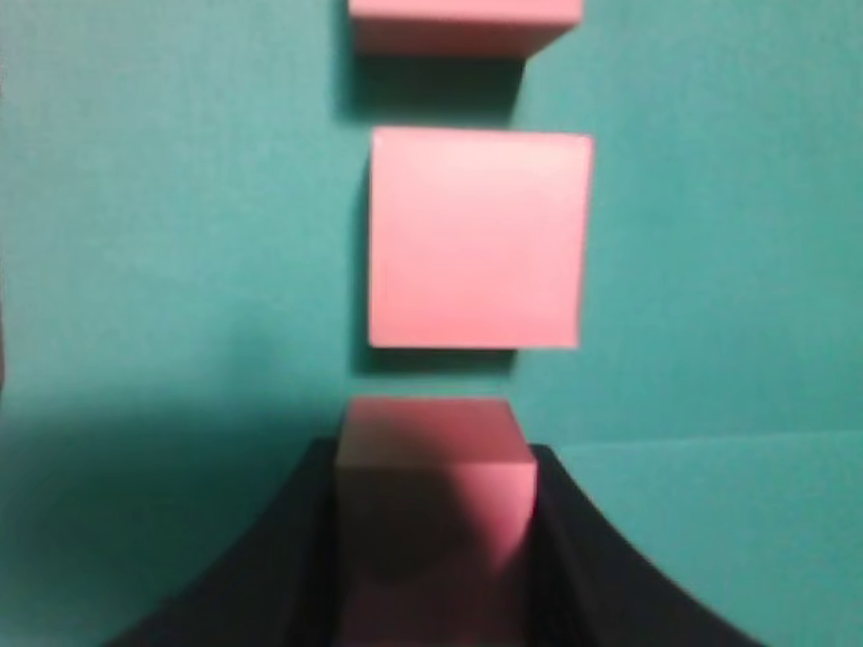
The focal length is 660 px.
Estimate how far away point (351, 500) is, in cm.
9.4
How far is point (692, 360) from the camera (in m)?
0.130
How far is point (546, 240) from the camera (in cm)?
9.2
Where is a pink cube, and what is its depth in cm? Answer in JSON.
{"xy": [478, 225], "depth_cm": 9.0}
